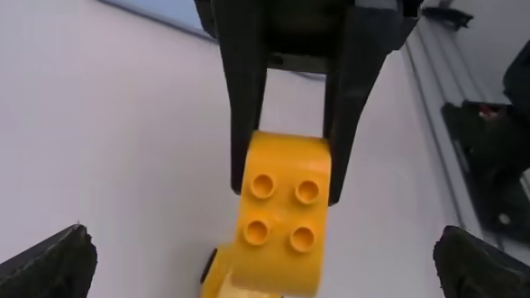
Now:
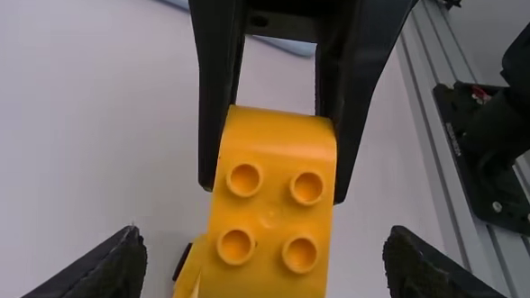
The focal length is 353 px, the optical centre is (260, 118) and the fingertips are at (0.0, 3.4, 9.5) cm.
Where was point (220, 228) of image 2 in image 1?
[246, 219]
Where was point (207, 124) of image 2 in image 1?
[237, 144]
